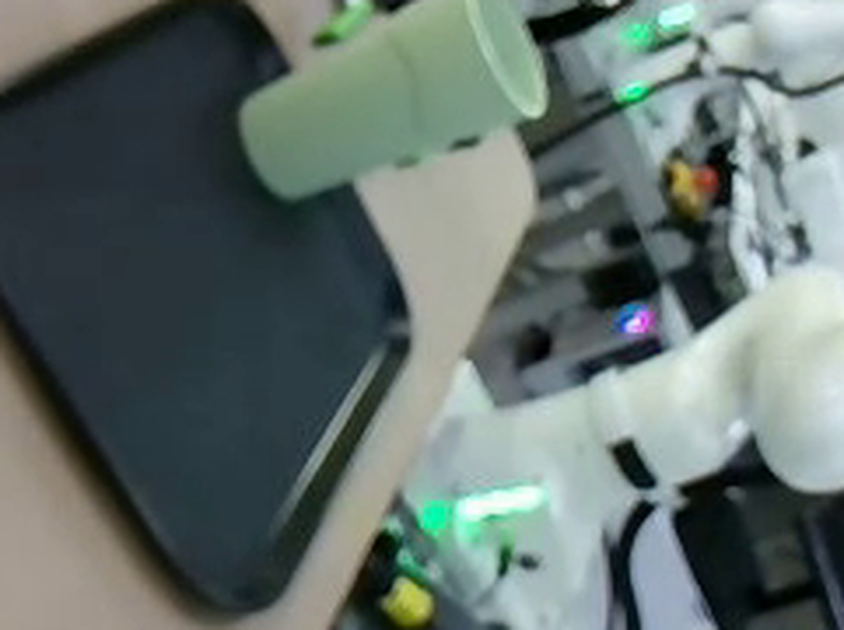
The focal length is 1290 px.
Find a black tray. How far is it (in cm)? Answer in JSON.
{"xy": [208, 327], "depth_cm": 63.0}
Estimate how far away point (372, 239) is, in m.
0.813
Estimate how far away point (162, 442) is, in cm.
56.2
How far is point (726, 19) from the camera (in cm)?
270.2
